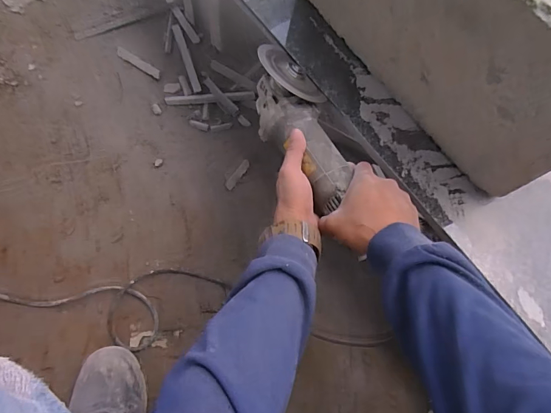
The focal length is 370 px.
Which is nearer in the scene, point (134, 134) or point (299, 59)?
point (299, 59)

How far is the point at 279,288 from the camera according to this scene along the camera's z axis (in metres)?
0.340

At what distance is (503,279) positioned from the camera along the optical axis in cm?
42.2

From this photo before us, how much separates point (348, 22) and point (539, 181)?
1.005 feet

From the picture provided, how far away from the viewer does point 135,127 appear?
28.19 inches

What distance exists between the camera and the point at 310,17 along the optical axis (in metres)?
0.519

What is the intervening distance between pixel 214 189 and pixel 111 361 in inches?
12.95

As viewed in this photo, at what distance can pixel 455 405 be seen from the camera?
0.262m

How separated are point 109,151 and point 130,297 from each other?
28.4 centimetres

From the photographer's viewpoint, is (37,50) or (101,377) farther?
(37,50)

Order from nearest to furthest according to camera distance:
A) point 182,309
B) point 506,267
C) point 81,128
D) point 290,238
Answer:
point 290,238
point 506,267
point 182,309
point 81,128

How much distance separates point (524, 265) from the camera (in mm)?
429

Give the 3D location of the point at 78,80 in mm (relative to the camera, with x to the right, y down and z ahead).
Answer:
(-403, -258, 734)

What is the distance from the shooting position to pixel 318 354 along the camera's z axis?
24.28 inches

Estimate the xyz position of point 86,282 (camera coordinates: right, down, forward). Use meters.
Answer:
(-0.325, 0.131, 0.617)

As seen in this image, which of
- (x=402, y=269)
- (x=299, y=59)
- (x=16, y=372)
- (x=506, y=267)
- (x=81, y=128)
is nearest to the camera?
(x=16, y=372)

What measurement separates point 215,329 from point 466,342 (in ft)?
0.625

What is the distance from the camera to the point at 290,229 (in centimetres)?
39.5

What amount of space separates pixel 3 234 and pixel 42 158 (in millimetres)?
153

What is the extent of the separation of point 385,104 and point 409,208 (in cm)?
16.3

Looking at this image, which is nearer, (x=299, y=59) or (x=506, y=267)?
(x=506, y=267)

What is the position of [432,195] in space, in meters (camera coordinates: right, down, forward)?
(0.184, -0.012, 0.446)

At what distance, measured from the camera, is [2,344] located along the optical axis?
580mm
